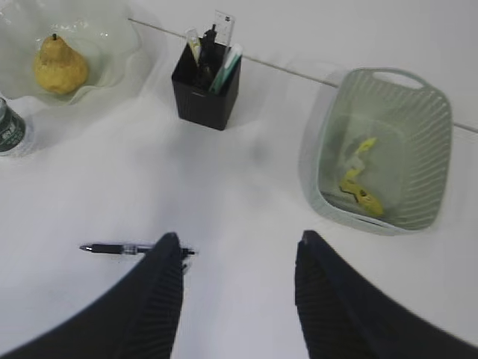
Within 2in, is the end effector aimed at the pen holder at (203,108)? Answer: nope
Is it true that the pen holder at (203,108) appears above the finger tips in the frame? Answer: yep
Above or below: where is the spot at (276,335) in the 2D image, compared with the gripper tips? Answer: below
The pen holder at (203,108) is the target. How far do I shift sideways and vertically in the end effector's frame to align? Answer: 1.5in left; 2.6in down
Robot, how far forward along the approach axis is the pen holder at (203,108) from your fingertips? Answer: approximately 15.6in
